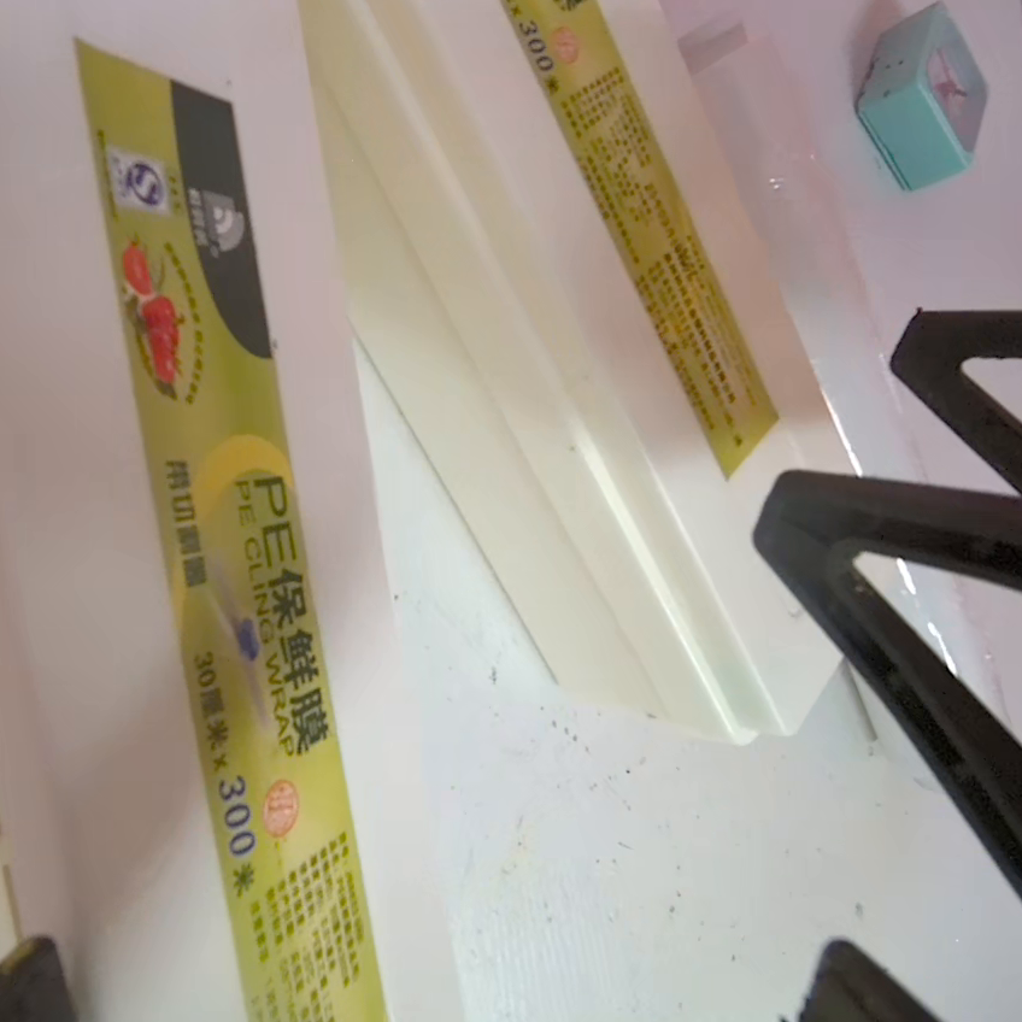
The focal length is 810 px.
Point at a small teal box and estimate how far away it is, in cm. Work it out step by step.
Pixel: (916, 105)
Edge pixels: (887, 30), (957, 171)
Size in pixels = sqrt((957 - 887)**2 + (171 - 30)**2) = 157 px
Real size ~ 7.7 cm
Depth = focal length * real size / size in pixels = 810 * 7.7 / 157 = 39.7 cm
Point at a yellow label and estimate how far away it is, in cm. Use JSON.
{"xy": [169, 160], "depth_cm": 12.2}
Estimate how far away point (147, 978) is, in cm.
10.5
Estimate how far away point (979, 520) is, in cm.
13.0
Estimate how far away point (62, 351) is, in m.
0.11
